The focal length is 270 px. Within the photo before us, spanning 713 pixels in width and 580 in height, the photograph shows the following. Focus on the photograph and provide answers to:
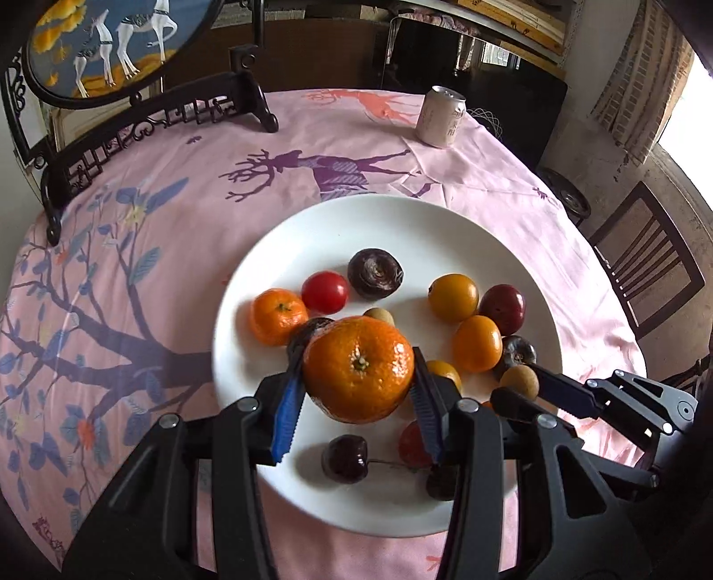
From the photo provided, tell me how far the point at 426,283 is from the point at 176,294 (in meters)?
0.209

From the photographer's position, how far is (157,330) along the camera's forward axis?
0.568ft

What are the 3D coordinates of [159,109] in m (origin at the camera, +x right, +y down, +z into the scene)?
(-0.283, -0.249, 0.255)

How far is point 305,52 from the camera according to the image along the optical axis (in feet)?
2.374

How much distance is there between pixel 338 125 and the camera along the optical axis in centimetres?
37.3

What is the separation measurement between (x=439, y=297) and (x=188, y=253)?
214 millimetres

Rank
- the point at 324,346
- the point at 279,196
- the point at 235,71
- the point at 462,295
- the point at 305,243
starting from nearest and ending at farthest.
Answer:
the point at 324,346, the point at 462,295, the point at 305,243, the point at 279,196, the point at 235,71

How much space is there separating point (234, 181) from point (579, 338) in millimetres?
414

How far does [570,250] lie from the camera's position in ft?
0.936

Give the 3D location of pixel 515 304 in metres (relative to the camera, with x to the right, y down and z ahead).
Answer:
(0.119, 0.016, 0.180)

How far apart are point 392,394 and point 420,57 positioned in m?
3.159

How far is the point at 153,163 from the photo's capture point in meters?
0.284

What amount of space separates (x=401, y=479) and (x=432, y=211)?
0.714 feet

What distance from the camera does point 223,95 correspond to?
1.034ft

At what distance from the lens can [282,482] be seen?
113mm

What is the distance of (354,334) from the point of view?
10.1 centimetres

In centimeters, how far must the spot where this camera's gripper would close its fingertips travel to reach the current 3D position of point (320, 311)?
6.2

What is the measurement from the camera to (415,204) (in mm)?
237

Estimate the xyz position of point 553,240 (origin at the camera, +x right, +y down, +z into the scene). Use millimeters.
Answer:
(259, -56, 291)

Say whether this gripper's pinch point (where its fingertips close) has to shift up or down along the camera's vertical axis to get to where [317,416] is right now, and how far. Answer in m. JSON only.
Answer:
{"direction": "down", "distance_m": 0.050}

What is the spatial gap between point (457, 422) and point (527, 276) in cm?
19.0

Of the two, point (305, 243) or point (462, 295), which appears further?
point (305, 243)

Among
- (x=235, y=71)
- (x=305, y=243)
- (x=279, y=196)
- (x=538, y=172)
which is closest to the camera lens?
(x=305, y=243)

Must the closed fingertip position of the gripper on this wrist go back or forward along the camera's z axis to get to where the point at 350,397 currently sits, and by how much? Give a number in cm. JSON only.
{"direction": "back", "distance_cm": 4.1}

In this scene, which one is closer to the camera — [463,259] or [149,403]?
[149,403]

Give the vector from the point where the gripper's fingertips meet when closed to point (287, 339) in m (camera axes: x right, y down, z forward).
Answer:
(-0.043, 0.000, 0.033)

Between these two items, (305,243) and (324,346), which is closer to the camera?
(324,346)
